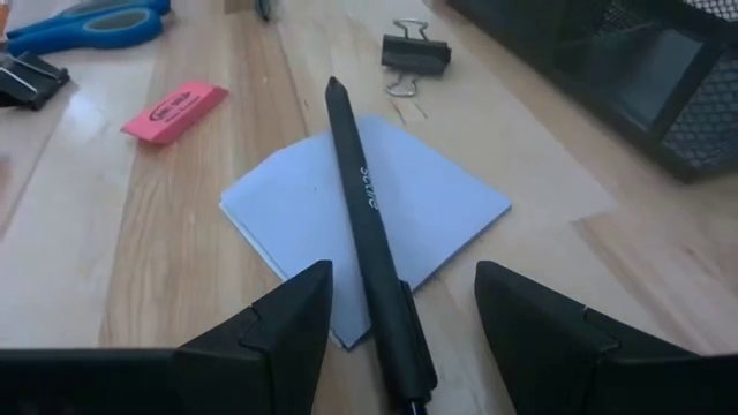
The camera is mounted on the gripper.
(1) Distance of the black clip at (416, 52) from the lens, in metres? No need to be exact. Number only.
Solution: 0.19
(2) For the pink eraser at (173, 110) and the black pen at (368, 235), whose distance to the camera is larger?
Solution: pink eraser
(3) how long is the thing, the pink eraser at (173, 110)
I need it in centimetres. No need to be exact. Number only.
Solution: 5
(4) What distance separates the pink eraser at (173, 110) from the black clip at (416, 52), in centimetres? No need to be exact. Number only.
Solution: 12
